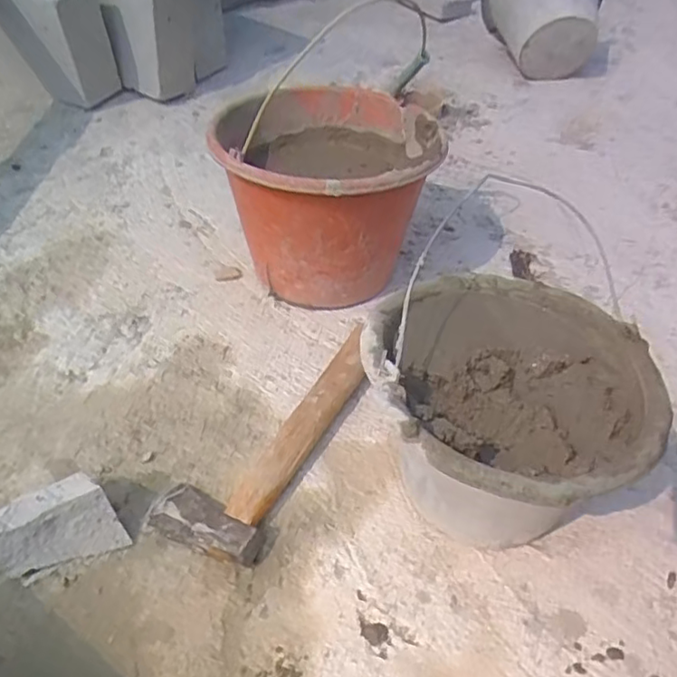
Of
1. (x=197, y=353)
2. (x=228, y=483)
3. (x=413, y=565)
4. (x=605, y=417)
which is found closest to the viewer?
(x=605, y=417)

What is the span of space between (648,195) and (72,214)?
36.60 inches

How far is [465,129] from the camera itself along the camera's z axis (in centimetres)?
123.2

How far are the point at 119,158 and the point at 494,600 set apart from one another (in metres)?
0.993

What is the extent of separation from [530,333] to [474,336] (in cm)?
5.4

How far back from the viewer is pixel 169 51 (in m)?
1.307

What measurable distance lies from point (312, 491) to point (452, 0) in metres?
1.608

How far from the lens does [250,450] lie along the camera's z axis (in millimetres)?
659

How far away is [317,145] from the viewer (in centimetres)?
90.6

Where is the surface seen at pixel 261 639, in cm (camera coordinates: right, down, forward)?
(-6.4, 25.0, 50.9)

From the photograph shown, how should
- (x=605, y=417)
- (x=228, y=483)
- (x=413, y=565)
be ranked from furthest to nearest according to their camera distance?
1. (x=228, y=483)
2. (x=413, y=565)
3. (x=605, y=417)

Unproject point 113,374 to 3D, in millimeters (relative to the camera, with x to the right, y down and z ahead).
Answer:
(-270, 43, 744)

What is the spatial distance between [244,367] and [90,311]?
0.243 metres

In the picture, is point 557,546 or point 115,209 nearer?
point 557,546

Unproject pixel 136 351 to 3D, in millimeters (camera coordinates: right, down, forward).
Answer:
(-252, 17, 772)

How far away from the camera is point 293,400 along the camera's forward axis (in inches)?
27.98

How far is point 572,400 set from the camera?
52.8 centimetres

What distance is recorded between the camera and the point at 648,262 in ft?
2.943

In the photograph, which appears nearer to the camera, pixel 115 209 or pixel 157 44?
pixel 115 209

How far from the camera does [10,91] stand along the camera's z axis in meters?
1.371

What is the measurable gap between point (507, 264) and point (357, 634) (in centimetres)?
57.7

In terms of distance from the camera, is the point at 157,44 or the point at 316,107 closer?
the point at 316,107

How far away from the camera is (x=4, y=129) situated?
1252 millimetres
